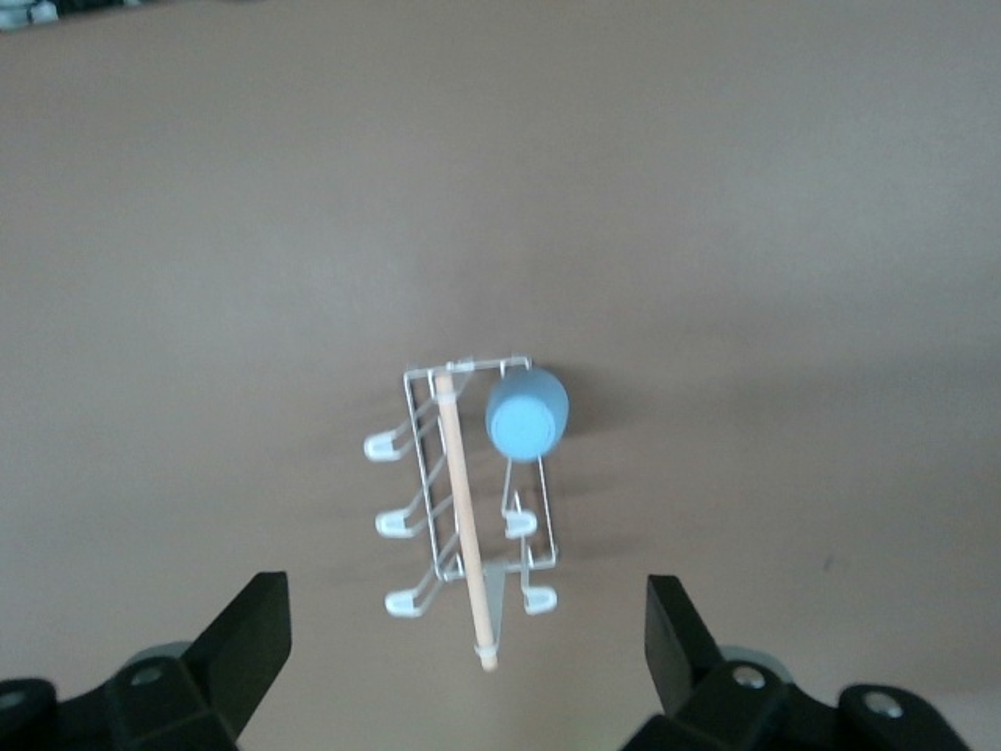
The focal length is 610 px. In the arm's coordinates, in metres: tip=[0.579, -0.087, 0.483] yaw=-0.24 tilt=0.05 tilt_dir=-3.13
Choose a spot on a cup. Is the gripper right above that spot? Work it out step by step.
Cup: pixel (527, 409)
Spot straight below the gripper: (513, 418)
Offset right in the picture ≈ 0.013 m
Offset up in the picture ≈ 0.007 m
Picture right, in the arm's axes = (cos(yaw), sin(yaw)) = (cos(-0.24), sin(-0.24)) = (0.971, -0.238)
Picture up, in the arm's axes = (-sin(yaw), cos(yaw)) = (0.238, 0.971)
Move = offset right · picture right + offset up · picture up = 0.013 · (0.971, -0.238) + 0.007 · (0.238, 0.971) = (0.014, 0.004) m
Target = tip + move = (0.579, -0.087) + (0.014, 0.004) = (0.593, -0.083) m
Length of the move = √(0.014² + 0.004²) = 0.015 m
Lined up (within 0.02 m)? 0.015 < 0.02, so yes
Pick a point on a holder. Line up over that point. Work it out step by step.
Holder: pixel (463, 499)
Spot straight below the gripper: (513, 418)
Offset right in the picture ≈ -0.039 m
Offset up in the picture ≈ -0.063 m
Picture right, in the arm's axes = (cos(yaw), sin(yaw)) = (cos(-0.24), sin(-0.24)) = (0.971, -0.238)
Picture up, in the arm's axes = (-sin(yaw), cos(yaw)) = (0.238, 0.971)
Move = offset right · picture right + offset up · picture up = -0.039 · (0.971, -0.238) + (-0.063) · (0.238, 0.971) = (-0.053, -0.052) m
Target = tip + move = (0.579, -0.087) + (-0.053, -0.052) = (0.526, -0.139) m
Length of the move = √((-0.053)² + (-0.052)²) = 0.074 m
Lined up before moving (within 0.02 m)? 0.074 ≥ 0.02, so no
